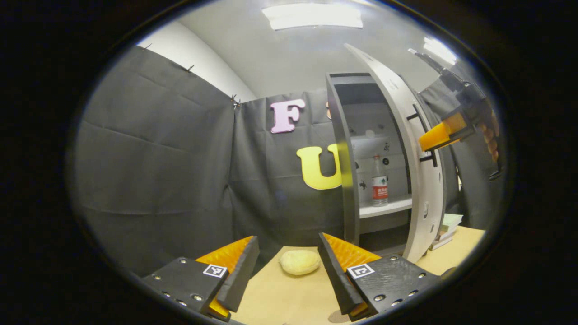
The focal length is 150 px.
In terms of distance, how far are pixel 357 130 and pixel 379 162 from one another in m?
0.29

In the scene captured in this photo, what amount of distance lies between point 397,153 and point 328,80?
0.54 m

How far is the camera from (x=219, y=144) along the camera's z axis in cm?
91.2

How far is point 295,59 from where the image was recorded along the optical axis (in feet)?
5.16

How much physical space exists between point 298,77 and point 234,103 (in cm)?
148.9

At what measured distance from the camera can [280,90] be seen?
7.838 ft

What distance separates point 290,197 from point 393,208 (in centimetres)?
57.7

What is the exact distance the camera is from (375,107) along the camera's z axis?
0.68m

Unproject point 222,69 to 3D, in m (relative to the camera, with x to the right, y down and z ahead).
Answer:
(-0.882, -1.443, 1.389)

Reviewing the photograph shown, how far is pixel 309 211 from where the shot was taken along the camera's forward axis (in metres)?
0.78

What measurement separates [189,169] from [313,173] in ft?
2.29

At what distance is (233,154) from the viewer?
3.267 ft

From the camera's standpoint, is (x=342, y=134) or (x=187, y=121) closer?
(x=342, y=134)

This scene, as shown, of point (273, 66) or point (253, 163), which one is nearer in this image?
point (253, 163)

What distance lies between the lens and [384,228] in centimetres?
52.4

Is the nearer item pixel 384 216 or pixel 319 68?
pixel 384 216

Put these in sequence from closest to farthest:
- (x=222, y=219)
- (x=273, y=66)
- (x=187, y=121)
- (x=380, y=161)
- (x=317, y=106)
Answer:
(x=380, y=161) → (x=187, y=121) → (x=222, y=219) → (x=317, y=106) → (x=273, y=66)

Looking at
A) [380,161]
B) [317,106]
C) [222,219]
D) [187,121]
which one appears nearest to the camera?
[380,161]

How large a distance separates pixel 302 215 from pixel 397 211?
1.740 ft

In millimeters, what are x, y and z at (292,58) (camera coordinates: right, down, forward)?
(64, -1732, 1534)

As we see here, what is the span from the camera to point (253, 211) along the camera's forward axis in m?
0.87

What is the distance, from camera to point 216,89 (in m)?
0.90

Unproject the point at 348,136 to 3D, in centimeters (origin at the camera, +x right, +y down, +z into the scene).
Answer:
(19.0, -9.7, 41.8)
